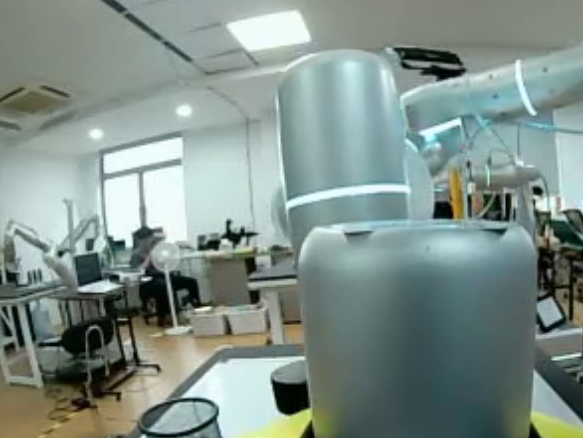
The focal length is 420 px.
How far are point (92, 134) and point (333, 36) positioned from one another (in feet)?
11.73

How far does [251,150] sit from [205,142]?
2.388 ft

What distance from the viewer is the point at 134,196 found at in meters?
6.19

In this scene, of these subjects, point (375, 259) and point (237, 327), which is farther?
point (237, 327)

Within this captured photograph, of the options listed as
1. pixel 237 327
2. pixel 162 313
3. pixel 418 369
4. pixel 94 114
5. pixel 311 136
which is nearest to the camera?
pixel 418 369

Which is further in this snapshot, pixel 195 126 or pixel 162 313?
pixel 195 126

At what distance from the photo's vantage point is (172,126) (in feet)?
18.78

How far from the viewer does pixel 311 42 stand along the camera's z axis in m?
3.69

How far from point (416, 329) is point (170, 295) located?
4719 mm

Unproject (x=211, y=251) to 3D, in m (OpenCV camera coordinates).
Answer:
(-0.880, 0.334, 4.548)

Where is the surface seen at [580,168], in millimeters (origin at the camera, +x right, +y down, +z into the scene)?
(3625, -757, 4467)

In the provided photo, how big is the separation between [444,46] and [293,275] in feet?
9.94

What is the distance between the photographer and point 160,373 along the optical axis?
3.10 m

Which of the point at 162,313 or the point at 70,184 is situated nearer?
the point at 162,313

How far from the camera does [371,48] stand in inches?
151.37

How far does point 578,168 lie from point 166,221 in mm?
5761

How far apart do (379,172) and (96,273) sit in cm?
307.7

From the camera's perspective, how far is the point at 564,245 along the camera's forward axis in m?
2.15

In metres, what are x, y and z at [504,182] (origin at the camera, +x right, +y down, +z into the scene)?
(1.141, -0.222, 2.078)

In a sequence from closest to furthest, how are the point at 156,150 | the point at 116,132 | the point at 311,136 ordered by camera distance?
the point at 311,136 < the point at 116,132 < the point at 156,150

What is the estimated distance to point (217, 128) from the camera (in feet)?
19.38

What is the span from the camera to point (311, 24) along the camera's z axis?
3301 millimetres

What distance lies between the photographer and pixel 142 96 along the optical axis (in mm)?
4427
